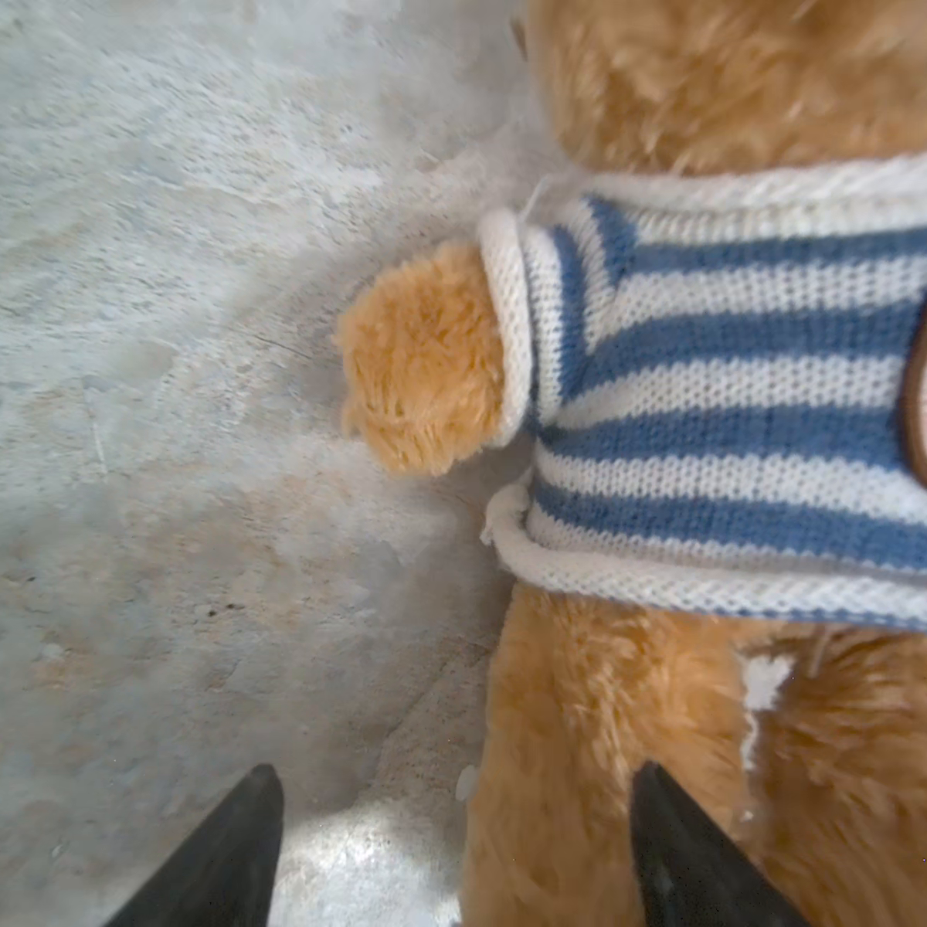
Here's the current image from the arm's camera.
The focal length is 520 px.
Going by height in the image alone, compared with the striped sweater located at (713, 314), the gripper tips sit lower.
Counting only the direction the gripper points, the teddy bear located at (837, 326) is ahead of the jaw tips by 2.7 centimetres.
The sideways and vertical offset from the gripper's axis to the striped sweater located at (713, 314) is 4.8 centimetres to the right and 7.3 centimetres up.
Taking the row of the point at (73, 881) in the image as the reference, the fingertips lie above it.
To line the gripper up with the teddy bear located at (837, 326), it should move 6.6 centimetres to the right and 7.2 centimetres up.
